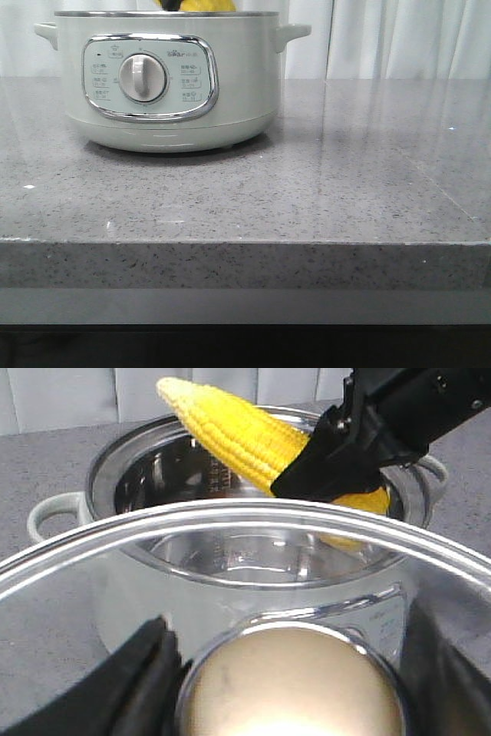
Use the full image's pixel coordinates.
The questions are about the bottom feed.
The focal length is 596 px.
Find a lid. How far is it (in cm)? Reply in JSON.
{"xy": [278, 635], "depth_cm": 11.3}
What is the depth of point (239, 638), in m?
0.112
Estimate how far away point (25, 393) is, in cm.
69.2
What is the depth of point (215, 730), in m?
0.096
